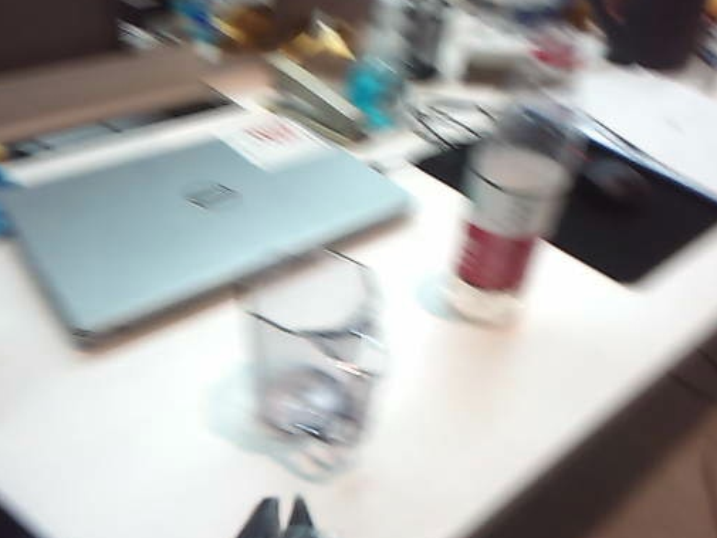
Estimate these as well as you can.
depth of the spot at pixel <179, 251>	0.523 m.
the spot at pixel <672, 440> distance to camera	1.375 m.
distance the spot at pixel <484, 188> to the spot at pixel <75, 294>	0.306 m.
sensor-to-spot at pixel <491, 90> distance	0.893 m.
extra depth of the spot at pixel <484, 188> over the spot at pixel <40, 476>	0.068 m.
